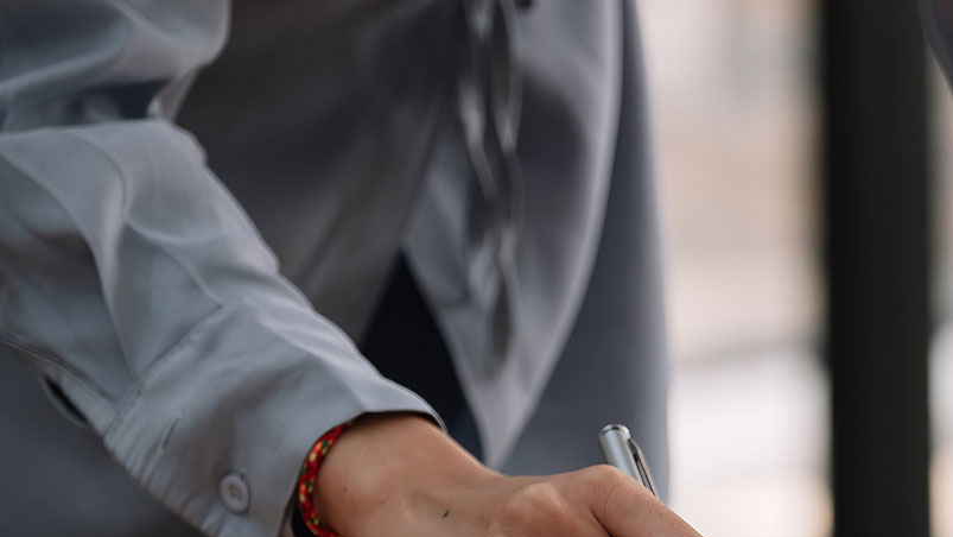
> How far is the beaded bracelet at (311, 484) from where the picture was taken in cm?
86.7
